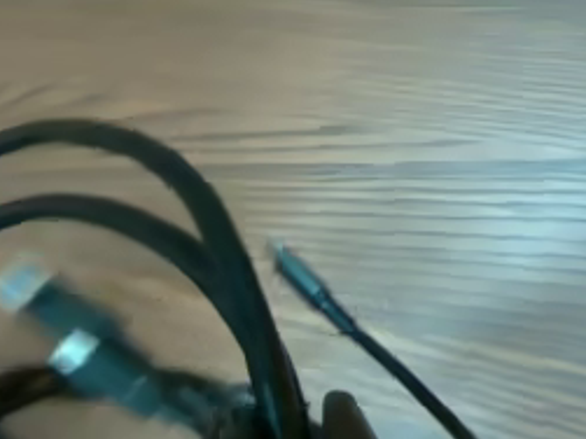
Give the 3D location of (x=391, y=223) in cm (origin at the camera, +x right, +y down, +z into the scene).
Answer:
(6.1, 0.1, 47.1)

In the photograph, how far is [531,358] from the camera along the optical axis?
1.444 feet

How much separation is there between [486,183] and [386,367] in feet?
0.415

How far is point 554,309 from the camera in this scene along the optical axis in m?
0.439

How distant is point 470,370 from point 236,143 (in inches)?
8.10

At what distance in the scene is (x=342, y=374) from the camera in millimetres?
471

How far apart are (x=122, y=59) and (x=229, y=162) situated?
0.115m

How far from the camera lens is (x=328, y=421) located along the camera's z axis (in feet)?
0.279

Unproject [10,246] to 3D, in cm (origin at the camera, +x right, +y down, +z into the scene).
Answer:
(-20.2, 1.8, 55.1)

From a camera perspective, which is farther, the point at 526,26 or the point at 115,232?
the point at 115,232

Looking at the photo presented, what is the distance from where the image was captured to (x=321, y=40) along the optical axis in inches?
19.52

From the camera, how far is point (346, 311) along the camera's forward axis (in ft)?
1.555

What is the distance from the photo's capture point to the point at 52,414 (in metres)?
0.527

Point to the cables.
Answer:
[78,190]

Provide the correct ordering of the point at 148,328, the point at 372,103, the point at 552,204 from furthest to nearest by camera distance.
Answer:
the point at 148,328, the point at 372,103, the point at 552,204

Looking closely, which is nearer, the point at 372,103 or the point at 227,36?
the point at 372,103

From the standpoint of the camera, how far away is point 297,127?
0.494 m

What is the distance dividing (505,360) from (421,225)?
9.2 centimetres
